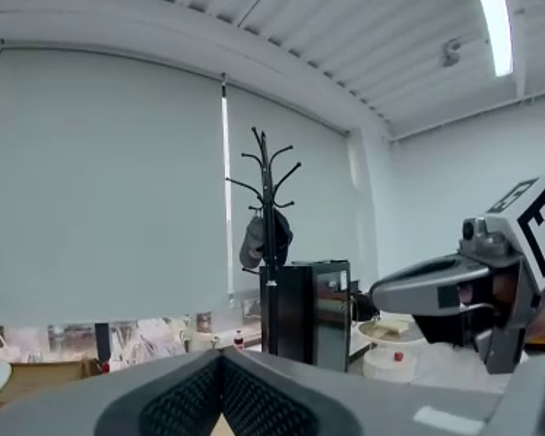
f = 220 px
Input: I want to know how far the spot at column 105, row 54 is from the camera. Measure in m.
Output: 1.132 metres
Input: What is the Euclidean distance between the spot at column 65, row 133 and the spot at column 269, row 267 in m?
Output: 1.407 metres
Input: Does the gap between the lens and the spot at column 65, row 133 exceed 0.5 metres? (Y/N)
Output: Y
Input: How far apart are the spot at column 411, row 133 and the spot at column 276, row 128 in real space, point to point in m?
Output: 2.344 metres
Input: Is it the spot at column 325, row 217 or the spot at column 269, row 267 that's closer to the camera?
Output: the spot at column 269, row 267
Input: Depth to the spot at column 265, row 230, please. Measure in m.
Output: 1.076 metres
